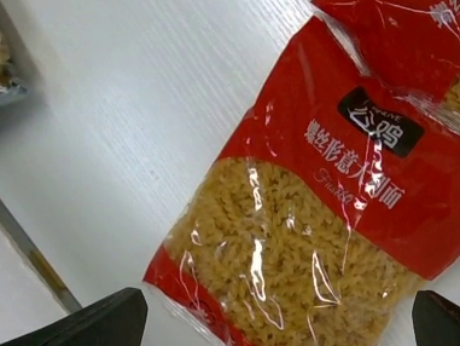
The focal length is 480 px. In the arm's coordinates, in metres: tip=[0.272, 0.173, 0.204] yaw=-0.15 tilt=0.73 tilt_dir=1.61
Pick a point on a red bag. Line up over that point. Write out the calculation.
Red bag: pixel (339, 199)
Where the gripper would land: (327, 233)
Offset right in the image ≈ 0.008 m
Offset up in the image ≈ 0.021 m
Image right, in the arm's axes = (cos(yaw), sin(yaw)) = (cos(-0.15), sin(-0.15)) = (0.989, -0.149)
Image up, in the arm's axes = (-sin(yaw), cos(yaw)) = (0.149, 0.989)
Move = offset right · image right + offset up · image up = 0.008 · (0.989, -0.149) + 0.021 · (0.149, 0.989) = (0.011, 0.020) m
Target = tip + move = (0.272, 0.173) + (0.011, 0.020) = (0.283, 0.193) m
Length of the move = √(0.011² + 0.020²) = 0.023 m
Already lined up (within 0.02 m)? 0.023 ≥ 0.02, so no
